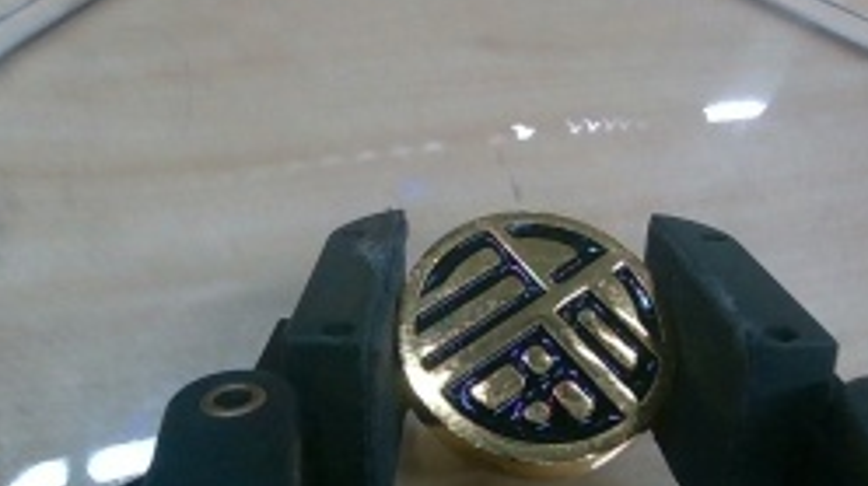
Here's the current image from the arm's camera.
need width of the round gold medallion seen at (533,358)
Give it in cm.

2.8 centimetres

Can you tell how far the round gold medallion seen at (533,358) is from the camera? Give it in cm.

7.7 centimetres

